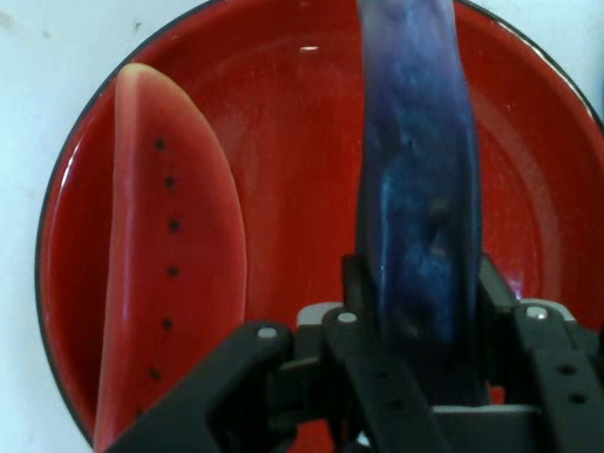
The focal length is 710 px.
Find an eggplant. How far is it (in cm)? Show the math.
Location: (416, 194)
Edge pixels: (364, 148), (478, 145)
Size in pixels = √((478 − 364)² + (148 − 145)²) = 114 px
Actual size ≈ 2.5 cm
Distance = focal length × actual size ÷ size in pixels = 710 × 2.5 ÷ 114 = 15.6 cm
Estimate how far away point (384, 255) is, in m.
0.156
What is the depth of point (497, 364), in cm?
14.7
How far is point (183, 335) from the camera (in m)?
0.267
